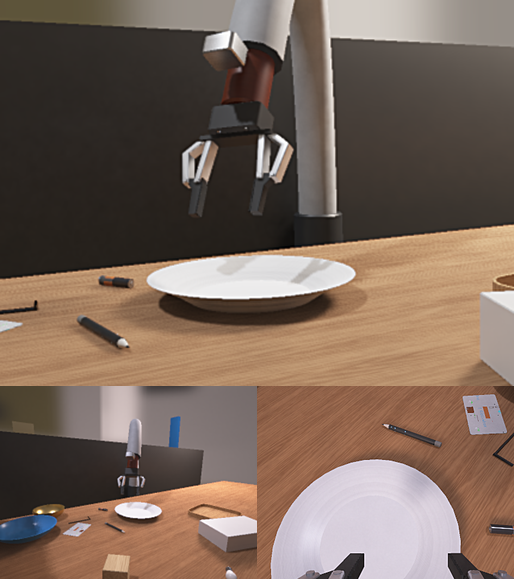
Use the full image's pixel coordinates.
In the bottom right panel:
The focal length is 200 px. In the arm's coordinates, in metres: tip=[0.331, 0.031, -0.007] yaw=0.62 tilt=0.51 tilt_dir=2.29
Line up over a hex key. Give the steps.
Hex key: pixel (505, 443)
Going straight down, the gripper lands at: (409, 570)
Error right in the image ≈ 0.139 m
Error up in the image ≈ 0.165 m
Image right, in the arm's axes = (cos(yaw), sin(yaw)) = (cos(0.62), sin(0.62)) = (0.814, 0.581)
Image up, in the arm's axes = (-sin(yaw), cos(yaw)) = (-0.581, 0.814)
Move = error right · image right + error up · image up = 0.139 · (0.814, 0.581) + 0.165 · (-0.581, 0.814) = (0.017, 0.215) m
Goal = tip + move = (0.331, 0.031) + (0.017, 0.215) = (0.348, 0.246) m
Length of the move = √(0.017² + 0.215²) = 0.216 m
Lined up already (within 0.02 m)? 0.216 ≥ 0.02, so no
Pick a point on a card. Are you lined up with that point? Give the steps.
Card: pixel (484, 415)
Going straight down, the gripper lands at: (409, 570)
Error right in the image ≈ 0.122 m
Error up in the image ≈ 0.225 m
Image right, in the arm's axes = (cos(yaw), sin(yaw)) = (cos(0.62), sin(0.62)) = (0.814, 0.581)
Image up, in the arm's axes = (-sin(yaw), cos(yaw)) = (-0.581, 0.814)
Move = error right · image right + error up · image up = 0.122 · (0.814, 0.581) + 0.225 · (-0.581, 0.814) = (-0.031, 0.254) m
Goal = tip + move = (0.331, 0.031) + (-0.031, 0.254) = (0.300, 0.285) m
Length of the move = √((-0.031)² + 0.254²) = 0.256 m
Lined up (within 0.02 m)? 0.256 ≥ 0.02, so no
